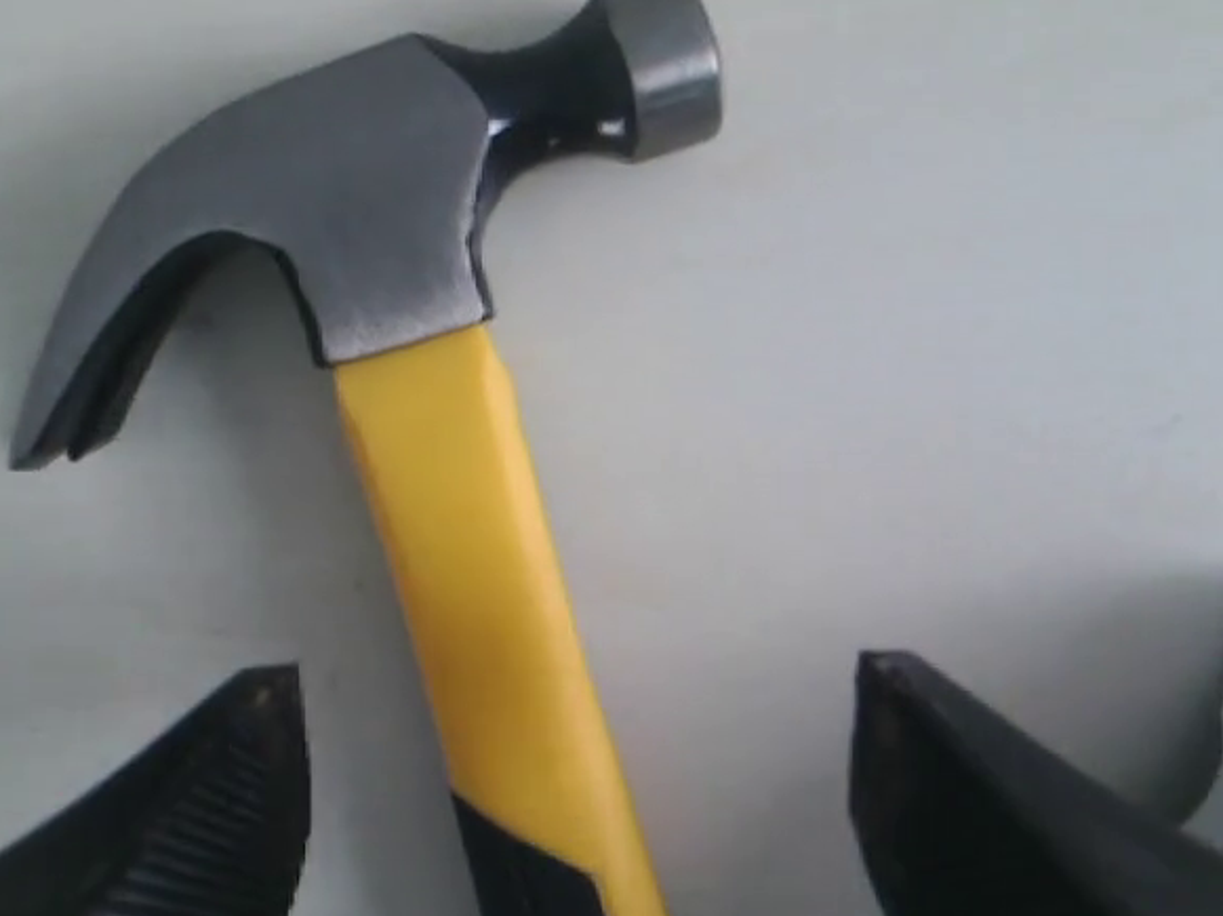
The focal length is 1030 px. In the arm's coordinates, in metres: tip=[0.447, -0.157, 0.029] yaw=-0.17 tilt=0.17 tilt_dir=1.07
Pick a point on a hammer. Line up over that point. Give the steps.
Hammer: pixel (365, 169)
Going straight down, the gripper lands at: (565, 643)
Error right in the picture ≈ -0.026 m
Error up in the picture ≈ 0.065 m
Picture right, in the arm's axes = (cos(yaw), sin(yaw)) = (cos(-0.17), sin(-0.17)) = (0.986, -0.169)
Picture up, in the arm's axes = (-sin(yaw), cos(yaw)) = (0.169, 0.986)
Move = error right × picture right + error up × picture up = -0.026 × (0.986, -0.169) + 0.065 × (0.169, 0.986) = (-0.015, 0.068) m
Target = tip + move = (0.447, -0.157) + (-0.015, 0.068) = (0.432, -0.089) m
Length of the move = √((-0.015)² + 0.068²) = 0.070 m
Lined up before moving (within 0.02 m)? 0.070 ≥ 0.02, so no
